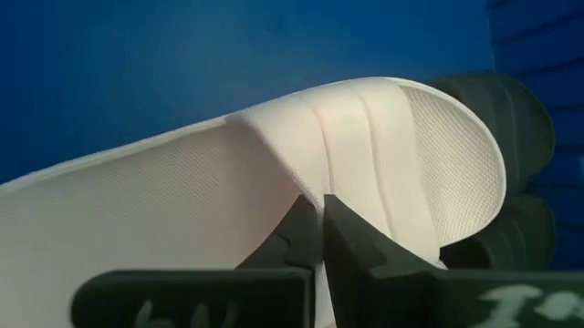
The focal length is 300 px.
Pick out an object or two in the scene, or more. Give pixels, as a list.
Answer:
- pink slide (273,197)

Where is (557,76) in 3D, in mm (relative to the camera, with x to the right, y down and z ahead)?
(194, -62, 213)

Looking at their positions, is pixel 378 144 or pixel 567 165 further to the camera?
pixel 567 165

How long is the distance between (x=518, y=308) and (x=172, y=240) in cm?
14.2

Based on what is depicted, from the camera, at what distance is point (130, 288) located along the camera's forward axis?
3.4 centimetres

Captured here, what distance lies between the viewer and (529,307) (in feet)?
0.12

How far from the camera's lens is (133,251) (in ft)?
0.47

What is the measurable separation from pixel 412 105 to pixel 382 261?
0.10 m

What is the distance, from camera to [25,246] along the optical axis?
138 mm

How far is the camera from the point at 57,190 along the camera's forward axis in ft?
0.46

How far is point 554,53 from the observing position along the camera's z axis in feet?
0.70

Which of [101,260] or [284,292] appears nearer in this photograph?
[284,292]

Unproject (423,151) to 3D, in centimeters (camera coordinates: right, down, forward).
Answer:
(6.8, -0.5, 15.0)

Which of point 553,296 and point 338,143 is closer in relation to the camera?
point 553,296

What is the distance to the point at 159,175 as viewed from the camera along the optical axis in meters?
0.14

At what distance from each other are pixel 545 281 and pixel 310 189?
75 millimetres

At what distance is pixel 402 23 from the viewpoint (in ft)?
0.73

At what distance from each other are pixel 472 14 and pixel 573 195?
0.16 metres
